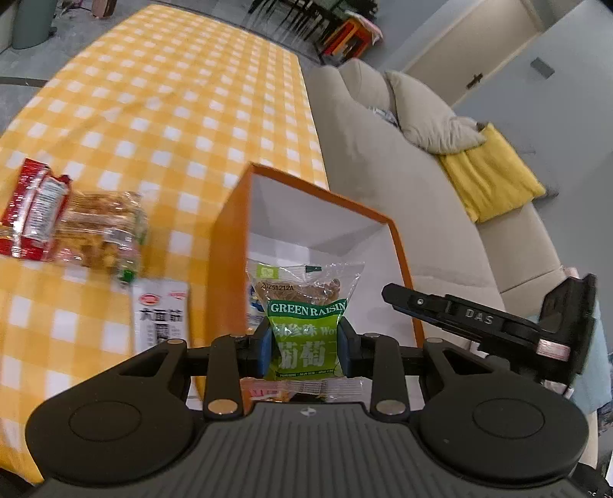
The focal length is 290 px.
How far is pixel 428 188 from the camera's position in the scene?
2.823ft

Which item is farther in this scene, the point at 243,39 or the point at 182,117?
the point at 243,39

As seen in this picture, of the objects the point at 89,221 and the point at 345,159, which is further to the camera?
the point at 345,159

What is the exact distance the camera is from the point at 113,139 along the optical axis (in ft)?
1.02

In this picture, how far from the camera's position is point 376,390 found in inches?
2.64

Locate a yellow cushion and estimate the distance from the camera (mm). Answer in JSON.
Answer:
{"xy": [492, 178], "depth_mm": 960}

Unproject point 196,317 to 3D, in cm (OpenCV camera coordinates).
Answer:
(-11.8, 6.6, 28.4)

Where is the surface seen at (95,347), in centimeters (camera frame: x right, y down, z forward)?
(-19.9, 8.6, 20.5)

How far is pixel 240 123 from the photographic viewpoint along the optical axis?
48.1cm

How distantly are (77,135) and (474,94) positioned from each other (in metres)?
2.10

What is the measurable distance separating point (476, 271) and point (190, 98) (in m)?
0.91

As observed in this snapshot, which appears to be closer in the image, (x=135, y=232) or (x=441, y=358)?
(x=441, y=358)

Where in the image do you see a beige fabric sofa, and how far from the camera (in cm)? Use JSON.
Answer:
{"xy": [364, 153], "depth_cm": 78.8}

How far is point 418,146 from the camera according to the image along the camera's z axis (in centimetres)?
102.7

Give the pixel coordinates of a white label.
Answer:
(46, 207)

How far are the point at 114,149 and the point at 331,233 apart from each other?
1.081ft

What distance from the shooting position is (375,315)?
37.0 cm

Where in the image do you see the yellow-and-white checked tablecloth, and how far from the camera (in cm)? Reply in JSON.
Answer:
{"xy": [160, 114], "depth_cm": 38.1}

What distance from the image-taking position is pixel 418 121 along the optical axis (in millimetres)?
997

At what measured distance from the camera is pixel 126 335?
0.23 m

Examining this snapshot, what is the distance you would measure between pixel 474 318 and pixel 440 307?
0.088 feet
